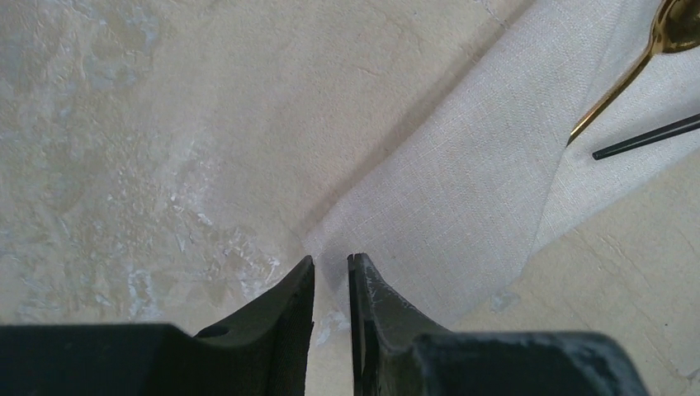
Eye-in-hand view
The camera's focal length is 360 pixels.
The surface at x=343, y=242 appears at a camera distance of 16.7 cm.
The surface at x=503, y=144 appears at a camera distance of 16.4 cm.
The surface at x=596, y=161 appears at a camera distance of 19.4 cm.
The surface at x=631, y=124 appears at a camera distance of 19.2 cm.
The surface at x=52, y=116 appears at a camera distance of 17.2 cm.
